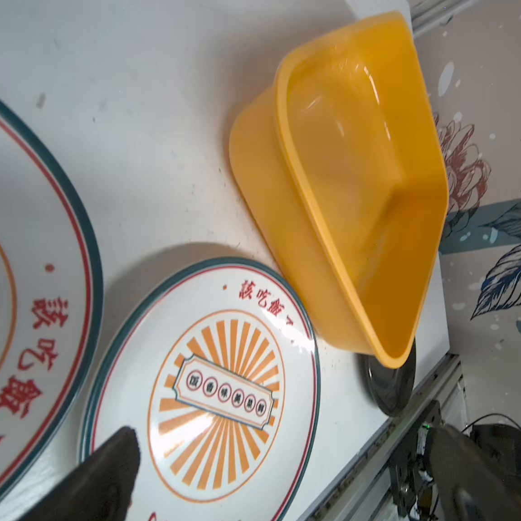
Answer farther or closer: relative to the camera, which way must the lettered plate at pixel (209, 377) move to reach the yellow plastic bin at pixel (336, 157)? farther
quick one: in the image, would the lettered plate at pixel (209, 377) go down or up to get to the yellow plastic bin at pixel (336, 157)? up
Locate the yellow plastic bin at pixel (336, 157) first; is the lettered plate at pixel (209, 377) on its left or right side in the image? left
